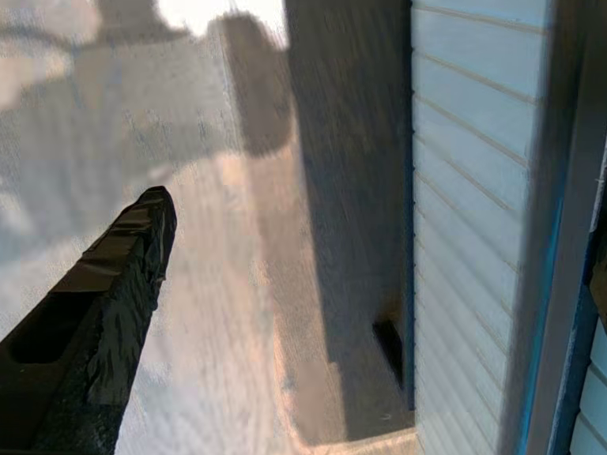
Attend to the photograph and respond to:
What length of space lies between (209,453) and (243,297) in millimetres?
198

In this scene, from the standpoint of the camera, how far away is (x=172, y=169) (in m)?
0.384

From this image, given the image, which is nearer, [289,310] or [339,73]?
[339,73]

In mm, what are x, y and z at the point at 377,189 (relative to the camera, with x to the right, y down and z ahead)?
(60, -30, 408)

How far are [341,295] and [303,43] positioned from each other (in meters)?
0.214

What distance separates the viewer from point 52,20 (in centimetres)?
33.3

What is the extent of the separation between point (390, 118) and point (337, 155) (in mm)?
48

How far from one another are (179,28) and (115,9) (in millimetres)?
40

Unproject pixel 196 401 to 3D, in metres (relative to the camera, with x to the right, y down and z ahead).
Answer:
(-0.103, 0.168, 0.490)

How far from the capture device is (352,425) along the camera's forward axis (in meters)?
0.526

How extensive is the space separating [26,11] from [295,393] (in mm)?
382

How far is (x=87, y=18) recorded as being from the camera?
334 mm

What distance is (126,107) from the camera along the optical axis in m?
0.361

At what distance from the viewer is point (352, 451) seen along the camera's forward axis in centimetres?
54.5

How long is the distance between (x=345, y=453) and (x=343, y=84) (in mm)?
393

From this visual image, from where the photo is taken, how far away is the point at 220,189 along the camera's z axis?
395 millimetres

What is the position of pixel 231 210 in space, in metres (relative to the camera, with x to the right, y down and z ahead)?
(-0.056, -0.013, 0.404)

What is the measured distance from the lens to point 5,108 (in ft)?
1.162

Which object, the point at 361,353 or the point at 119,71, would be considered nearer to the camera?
the point at 119,71

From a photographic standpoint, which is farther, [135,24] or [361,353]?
[361,353]

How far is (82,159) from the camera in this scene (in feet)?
1.231
